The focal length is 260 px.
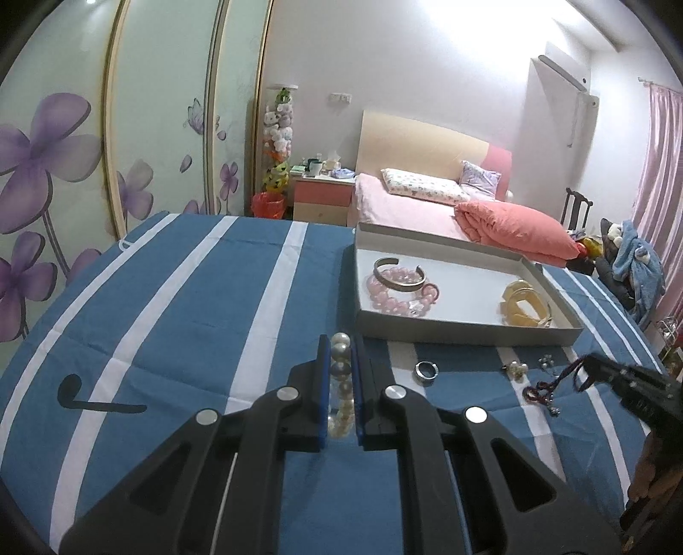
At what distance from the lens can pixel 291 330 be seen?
0.796ft

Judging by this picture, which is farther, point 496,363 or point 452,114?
point 452,114

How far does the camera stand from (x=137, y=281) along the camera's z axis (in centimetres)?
26.2

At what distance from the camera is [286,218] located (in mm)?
2085

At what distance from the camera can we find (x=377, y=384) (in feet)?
0.266

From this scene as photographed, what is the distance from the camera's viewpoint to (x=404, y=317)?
0.226 meters

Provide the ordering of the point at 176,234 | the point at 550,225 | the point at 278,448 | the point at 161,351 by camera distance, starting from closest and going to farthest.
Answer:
1. the point at 278,448
2. the point at 161,351
3. the point at 176,234
4. the point at 550,225

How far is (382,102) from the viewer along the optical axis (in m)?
1.784

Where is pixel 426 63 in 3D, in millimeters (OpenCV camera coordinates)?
(717, -1796, 1550)

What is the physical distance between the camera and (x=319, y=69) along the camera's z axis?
161.6cm

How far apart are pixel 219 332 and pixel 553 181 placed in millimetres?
3262

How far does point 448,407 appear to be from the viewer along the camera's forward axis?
0.187m

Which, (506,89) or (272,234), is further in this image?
(506,89)

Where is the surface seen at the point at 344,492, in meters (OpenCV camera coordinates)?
(0.003, 0.136, 0.127)

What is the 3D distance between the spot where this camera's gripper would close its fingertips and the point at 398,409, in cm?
6.6

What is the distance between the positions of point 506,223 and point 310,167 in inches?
57.41

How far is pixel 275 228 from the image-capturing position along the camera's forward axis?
42.2cm

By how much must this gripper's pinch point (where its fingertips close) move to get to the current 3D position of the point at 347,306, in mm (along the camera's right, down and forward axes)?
(7, -5, 151)

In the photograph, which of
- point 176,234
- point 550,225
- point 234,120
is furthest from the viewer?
point 234,120

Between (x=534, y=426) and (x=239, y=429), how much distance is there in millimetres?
252

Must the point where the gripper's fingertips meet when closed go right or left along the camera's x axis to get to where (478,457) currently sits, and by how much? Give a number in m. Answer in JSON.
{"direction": "right", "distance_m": 0.033}

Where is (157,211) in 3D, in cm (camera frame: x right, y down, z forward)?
(-77.8, -28.5, 89.0)

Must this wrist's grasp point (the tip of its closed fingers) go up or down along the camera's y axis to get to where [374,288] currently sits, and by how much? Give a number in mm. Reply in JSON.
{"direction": "up", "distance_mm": 23}

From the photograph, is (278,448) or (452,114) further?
(452,114)

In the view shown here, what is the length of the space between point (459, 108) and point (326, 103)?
1.147m

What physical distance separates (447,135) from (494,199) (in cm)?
70.2

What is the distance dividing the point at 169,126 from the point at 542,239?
1881mm
